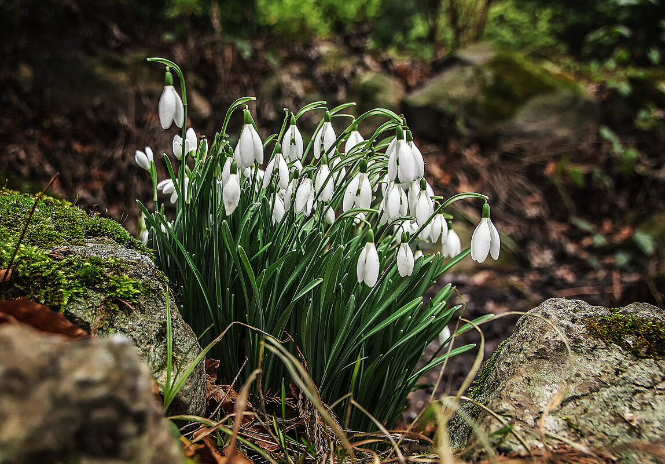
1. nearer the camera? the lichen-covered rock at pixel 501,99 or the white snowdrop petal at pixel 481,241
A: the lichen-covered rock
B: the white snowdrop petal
B: the white snowdrop petal
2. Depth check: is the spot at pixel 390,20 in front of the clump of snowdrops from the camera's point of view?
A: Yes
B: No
B: No
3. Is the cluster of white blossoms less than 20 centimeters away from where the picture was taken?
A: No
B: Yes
A: No
